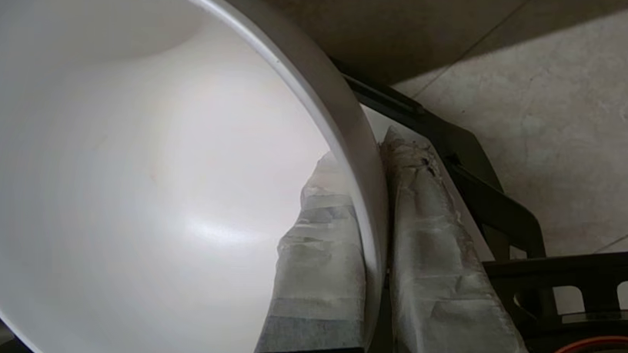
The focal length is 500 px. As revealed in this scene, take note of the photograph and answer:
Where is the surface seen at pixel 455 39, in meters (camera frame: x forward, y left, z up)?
(0.635, -0.184, 0.177)

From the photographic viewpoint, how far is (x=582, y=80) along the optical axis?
1.958ft

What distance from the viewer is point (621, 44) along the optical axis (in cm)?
56.7

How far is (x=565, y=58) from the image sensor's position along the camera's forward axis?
59.5 cm

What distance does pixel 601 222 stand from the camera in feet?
2.15

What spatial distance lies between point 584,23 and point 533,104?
112 mm

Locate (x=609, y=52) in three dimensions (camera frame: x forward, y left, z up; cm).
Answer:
(57.5, -35.3, 14.8)

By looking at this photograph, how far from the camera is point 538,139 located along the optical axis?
645 millimetres

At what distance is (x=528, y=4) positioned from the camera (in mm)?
588

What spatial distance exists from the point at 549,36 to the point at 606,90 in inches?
3.80

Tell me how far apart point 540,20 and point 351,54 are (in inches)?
9.70

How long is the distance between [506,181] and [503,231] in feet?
0.72

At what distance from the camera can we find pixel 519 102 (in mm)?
635

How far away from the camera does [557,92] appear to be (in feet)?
2.01

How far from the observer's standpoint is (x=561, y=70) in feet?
1.98

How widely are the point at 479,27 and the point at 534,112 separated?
0.13 m

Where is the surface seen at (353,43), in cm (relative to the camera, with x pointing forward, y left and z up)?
(68.7, -5.6, 18.4)
